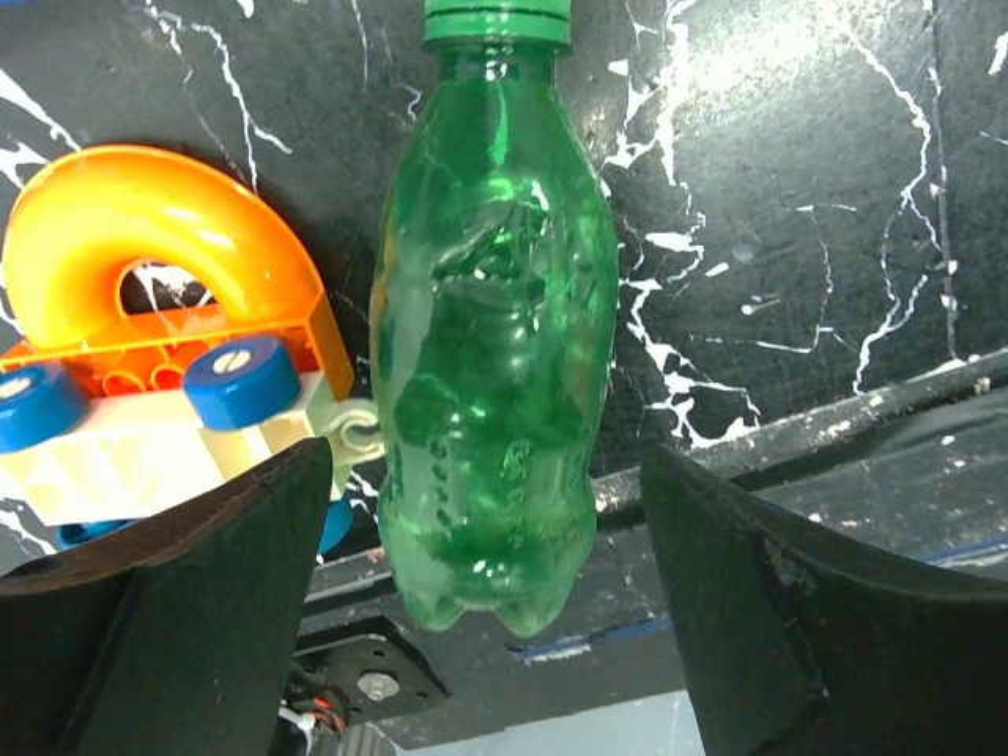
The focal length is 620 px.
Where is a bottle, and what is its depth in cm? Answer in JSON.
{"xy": [498, 274], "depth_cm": 12.1}
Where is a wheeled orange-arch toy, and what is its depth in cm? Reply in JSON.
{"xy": [131, 413], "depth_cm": 16.6}
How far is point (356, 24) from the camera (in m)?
0.144
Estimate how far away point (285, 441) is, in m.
0.162
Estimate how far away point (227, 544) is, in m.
0.090
